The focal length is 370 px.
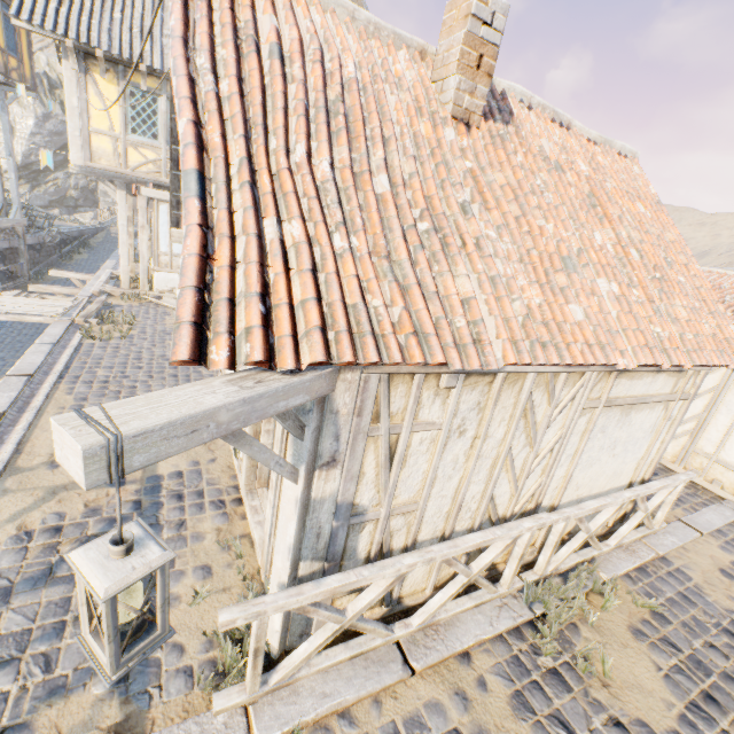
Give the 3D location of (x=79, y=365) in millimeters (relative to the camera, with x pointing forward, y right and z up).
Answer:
(7836, -6134, 37)

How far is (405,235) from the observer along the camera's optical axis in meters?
3.13

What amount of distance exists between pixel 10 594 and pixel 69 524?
863mm

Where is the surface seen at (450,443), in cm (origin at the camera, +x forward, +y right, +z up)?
(332, 75, -69)

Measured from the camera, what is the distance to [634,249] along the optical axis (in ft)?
17.3

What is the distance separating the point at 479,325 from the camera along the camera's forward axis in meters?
3.07

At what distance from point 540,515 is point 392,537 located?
180 centimetres

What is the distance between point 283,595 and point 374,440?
1.32 metres

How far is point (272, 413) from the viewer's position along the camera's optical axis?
205cm

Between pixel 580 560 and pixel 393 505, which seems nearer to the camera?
pixel 393 505

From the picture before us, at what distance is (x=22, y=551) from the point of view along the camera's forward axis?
386 cm

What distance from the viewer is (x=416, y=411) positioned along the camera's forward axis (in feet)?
9.77

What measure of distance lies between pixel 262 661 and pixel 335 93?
486cm

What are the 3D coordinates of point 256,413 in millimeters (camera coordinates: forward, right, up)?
(1943, -586, -246)

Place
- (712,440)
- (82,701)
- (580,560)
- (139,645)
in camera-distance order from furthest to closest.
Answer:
(712,440) → (580,560) → (82,701) → (139,645)

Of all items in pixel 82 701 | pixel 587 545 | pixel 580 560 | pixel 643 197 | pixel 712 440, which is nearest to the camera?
pixel 82 701

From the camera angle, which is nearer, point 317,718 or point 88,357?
point 317,718

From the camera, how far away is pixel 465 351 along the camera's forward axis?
291 centimetres

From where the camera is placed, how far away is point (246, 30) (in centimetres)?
320

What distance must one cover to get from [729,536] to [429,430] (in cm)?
716

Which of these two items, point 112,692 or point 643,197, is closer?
point 112,692

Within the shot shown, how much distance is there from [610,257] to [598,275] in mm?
520

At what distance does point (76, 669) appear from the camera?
303 centimetres
